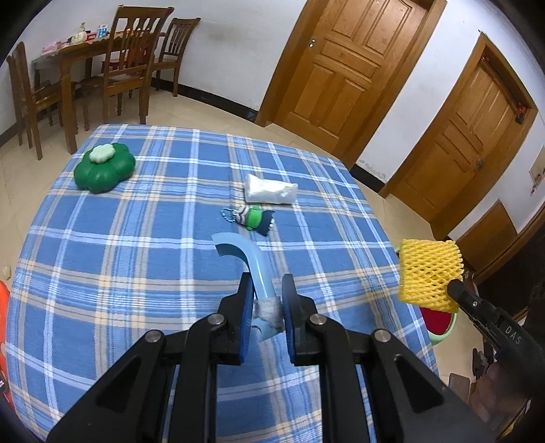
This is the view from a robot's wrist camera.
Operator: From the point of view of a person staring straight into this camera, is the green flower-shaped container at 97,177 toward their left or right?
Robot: Right
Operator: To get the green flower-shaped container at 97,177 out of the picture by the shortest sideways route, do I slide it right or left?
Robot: Left
